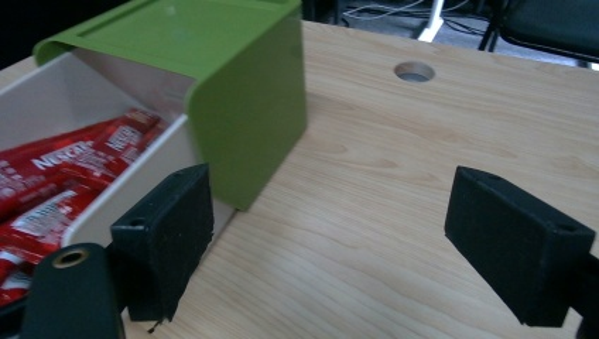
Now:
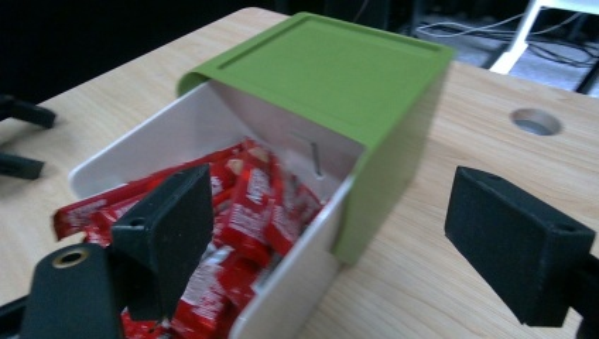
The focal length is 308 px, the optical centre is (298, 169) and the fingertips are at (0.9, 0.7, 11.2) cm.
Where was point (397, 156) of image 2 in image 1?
[254, 97]
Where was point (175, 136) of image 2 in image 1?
[45, 107]
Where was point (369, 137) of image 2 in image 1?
[201, 72]
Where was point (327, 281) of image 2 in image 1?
[218, 226]
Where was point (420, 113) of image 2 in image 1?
[277, 64]
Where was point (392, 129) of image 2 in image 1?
[225, 64]
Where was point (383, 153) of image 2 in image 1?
[222, 87]
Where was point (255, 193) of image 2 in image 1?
[118, 142]
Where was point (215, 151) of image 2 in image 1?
[98, 122]
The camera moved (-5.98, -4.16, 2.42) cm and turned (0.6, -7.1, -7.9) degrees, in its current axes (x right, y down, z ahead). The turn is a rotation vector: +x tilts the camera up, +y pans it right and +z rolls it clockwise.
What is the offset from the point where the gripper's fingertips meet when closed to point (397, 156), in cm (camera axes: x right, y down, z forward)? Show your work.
In image 1: (254, 97)
Lens distortion: small
Corrected for the turn = (254, 97) rotated by (-0.6, 7.1, 7.9) degrees = (302, 98)
Parallax in x = 302 - 397 = -95 px
Pixels from centre = 302 - 298 = 4 px
Depth = (focal length * move right - pixels from centre * move ahead) / parallax = (308 * (-5.98) - 4 * 2.42) / (-95) = (-1841.84 - 9.68) / (-95) = -1851.52 / (-95) = 19.5 cm
Right of the camera = (x - centre x) * depth / focal length = (397 - 298) * 19.5 / 308 = 6.3 cm
Down from the camera = (y - centre y) * depth / focal length = (156 - 169) * 19.5 / 308 = -0.8 cm
From the fingertips = (right, down, depth) - fingertips = (6.3, -0.8, 19.5) - (0.9, 0.7, 11.2) = (5.4, -1.5, 8.3) cm
Between the fingers? no
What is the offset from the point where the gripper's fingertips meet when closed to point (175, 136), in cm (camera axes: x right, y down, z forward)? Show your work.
In image 1: (45, 107)
Lens distortion: small
Corrected for the turn = (45, 107) rotated by (-0.6, 7.1, 7.9) degrees = (113, 87)
Parallax in x = 113 - 175 = -62 px
Pixels from centre = 113 - 298 = -185 px
Depth = (focal length * move right - pixels from centre * move ahead) / parallax = (308 * (-5.98) - (-185) * 2.42) / (-62) = (-1841.84 - (-447.7)) / (-62) = -1394.14 / (-62) = 22.5 cm
Right of the camera = (x - centre x) * depth / focal length = (175 - 298) * 22.5 / 308 = -9.0 cm
Down from the camera = (y - centre y) * depth / focal length = (136 - 169) * 22.5 / 308 = -2.4 cm
From the fingertips = (right, down, depth) - fingertips = (-9.0, -2.4, 22.5) - (0.9, 0.7, 11.2) = (-9.9, -3.1, 11.3) cm
Between the fingers? no
